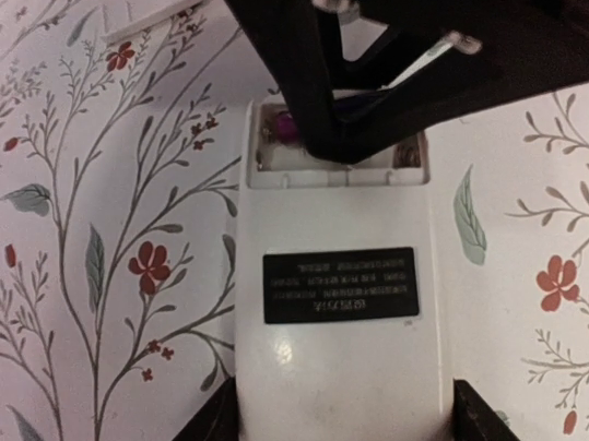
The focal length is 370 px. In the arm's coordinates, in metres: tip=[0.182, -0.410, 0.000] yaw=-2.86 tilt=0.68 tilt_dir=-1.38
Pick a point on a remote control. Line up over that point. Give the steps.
Remote control: pixel (341, 390)
Where the gripper would land: (347, 398)
Offset right in the picture ≈ -0.002 m
Offset up in the picture ≈ 0.006 m
Picture right, in the arm's axes = (cos(yaw), sin(yaw)) = (cos(-2.86), sin(-2.86)) = (-0.961, -0.278)
Picture up, in the arm's axes = (-sin(yaw), cos(yaw)) = (0.278, -0.961)
Move = offset right × picture right + offset up × picture up = -0.002 × (-0.961, -0.278) + 0.006 × (0.278, -0.961) = (0.004, -0.005) m
New position = tip + move = (0.182, -0.410) + (0.004, -0.005) = (0.186, -0.415) m
Distance to move = √(0.004² + (-0.005)²) = 0.006 m
Lined up before moving (within 0.02 m)? 0.006 < 0.02, so yes
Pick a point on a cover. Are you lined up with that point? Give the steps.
Cover: pixel (152, 2)
Where the gripper would land: (347, 398)
Offset right in the picture ≈ -0.083 m
Offset up in the picture ≈ 0.146 m
Picture right, in the arm's axes = (cos(yaw), sin(yaw)) = (cos(-2.86), sin(-2.86)) = (-0.961, -0.278)
Picture up, in the arm's axes = (-sin(yaw), cos(yaw)) = (0.278, -0.961)
Move = offset right × picture right + offset up × picture up = -0.083 × (-0.961, -0.278) + 0.146 × (0.278, -0.961) = (0.120, -0.117) m
New position = tip + move = (0.182, -0.410) + (0.120, -0.117) = (0.302, -0.527) m
Distance to move = √(0.120² + (-0.117)²) = 0.168 m
Lined up (within 0.02 m)? 0.168 ≥ 0.02, so no
